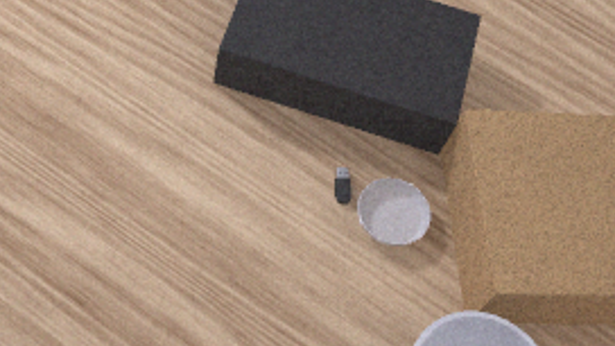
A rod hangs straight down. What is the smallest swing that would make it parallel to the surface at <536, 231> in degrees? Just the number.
90
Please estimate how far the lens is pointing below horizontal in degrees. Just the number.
59
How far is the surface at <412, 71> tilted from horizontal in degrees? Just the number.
0
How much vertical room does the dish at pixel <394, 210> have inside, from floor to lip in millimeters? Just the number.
11
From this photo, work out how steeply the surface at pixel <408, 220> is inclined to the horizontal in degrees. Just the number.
2
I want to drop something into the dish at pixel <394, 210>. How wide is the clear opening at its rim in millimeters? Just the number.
68
